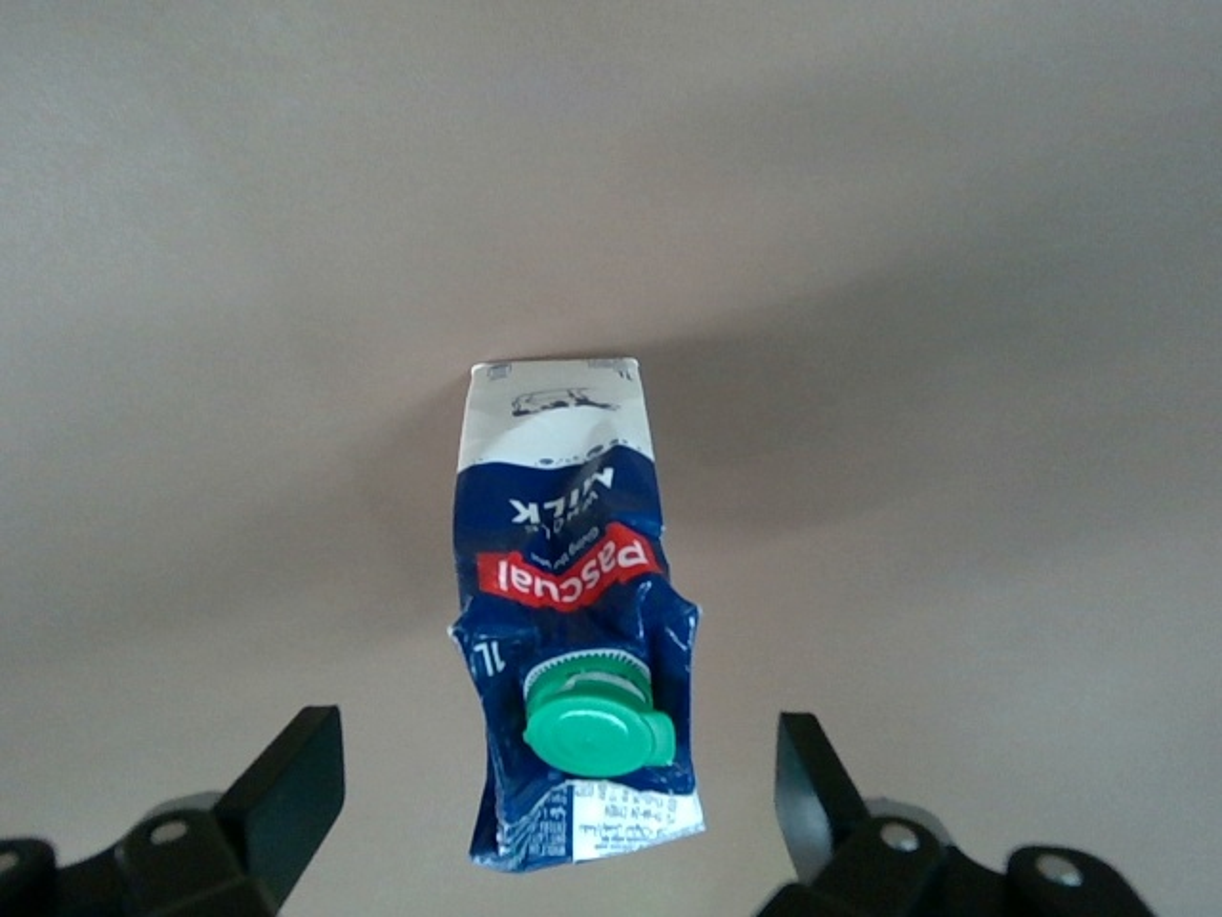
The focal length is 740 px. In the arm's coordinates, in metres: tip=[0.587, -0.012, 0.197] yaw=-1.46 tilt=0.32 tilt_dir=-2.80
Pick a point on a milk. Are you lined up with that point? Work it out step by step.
Milk: at (569, 574)
Where the gripper would land: (566, 717)
Error right in the picture ≈ 0.002 m
Error up in the picture ≈ 0.012 m
Picture right, in the arm's axes = (cos(yaw), sin(yaw)) = (cos(-1.46), sin(-1.46)) = (0.111, -0.994)
Picture up, in the arm's axes = (-sin(yaw), cos(yaw)) = (0.994, 0.111)
Move = error right × picture right + error up × picture up = 0.002 × (0.111, -0.994) + 0.012 × (0.994, 0.111) = (0.012, -0.001) m
New position = tip + move = (0.587, -0.012) + (0.012, -0.001) = (0.599, -0.013) m
Length of the move = √(0.012² + (-0.001)²) = 0.012 m
Lined up (within 0.02 m)? 0.012 < 0.02, so yes
